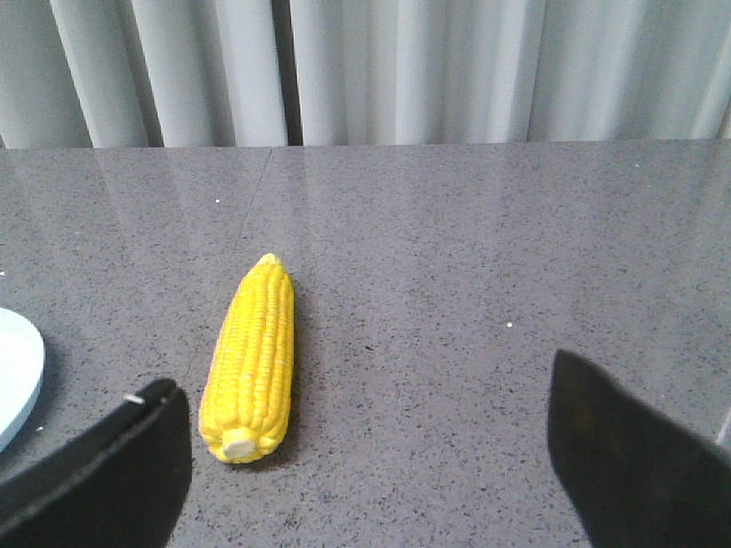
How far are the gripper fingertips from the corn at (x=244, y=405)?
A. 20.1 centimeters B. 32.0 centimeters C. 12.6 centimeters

A. 20.1 centimeters

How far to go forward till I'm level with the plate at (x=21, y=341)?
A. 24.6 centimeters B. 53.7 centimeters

A. 24.6 centimeters

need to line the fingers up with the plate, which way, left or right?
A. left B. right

A. left

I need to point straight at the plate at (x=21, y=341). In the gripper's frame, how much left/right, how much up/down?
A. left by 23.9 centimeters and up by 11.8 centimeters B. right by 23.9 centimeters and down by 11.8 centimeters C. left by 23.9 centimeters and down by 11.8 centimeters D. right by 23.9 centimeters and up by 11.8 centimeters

C. left by 23.9 centimeters and down by 11.8 centimeters

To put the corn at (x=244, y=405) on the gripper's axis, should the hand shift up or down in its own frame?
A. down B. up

A. down

